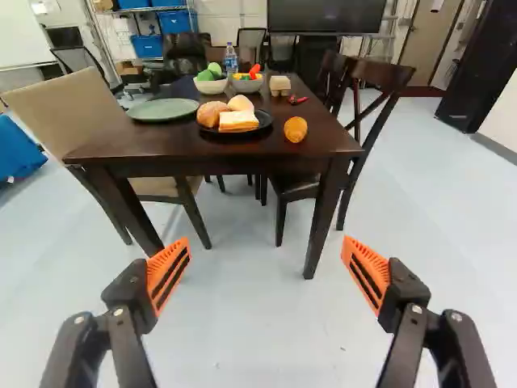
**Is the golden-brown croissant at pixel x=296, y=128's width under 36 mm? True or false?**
False

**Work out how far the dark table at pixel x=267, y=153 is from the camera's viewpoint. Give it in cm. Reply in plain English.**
The camera is separated from the dark table at pixel x=267, y=153 by 50.2 cm.

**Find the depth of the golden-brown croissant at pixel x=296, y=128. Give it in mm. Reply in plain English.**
Seen from the camera, the golden-brown croissant at pixel x=296, y=128 lies at a depth of 539 mm.

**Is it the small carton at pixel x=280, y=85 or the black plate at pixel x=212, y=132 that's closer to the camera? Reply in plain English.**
The small carton at pixel x=280, y=85 and the black plate at pixel x=212, y=132 differ in depth, and the closer of them is the black plate.

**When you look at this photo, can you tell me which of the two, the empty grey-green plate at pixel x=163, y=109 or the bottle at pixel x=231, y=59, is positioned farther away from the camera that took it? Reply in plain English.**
For the empty grey-green plate at pixel x=163, y=109 versus the bottle at pixel x=231, y=59, the deeper object is the bottle.

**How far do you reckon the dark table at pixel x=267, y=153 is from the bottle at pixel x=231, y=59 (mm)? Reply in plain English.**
In the real scene, the dark table at pixel x=267, y=153 and the bottle at pixel x=231, y=59 are separated by 733 mm, point to point.

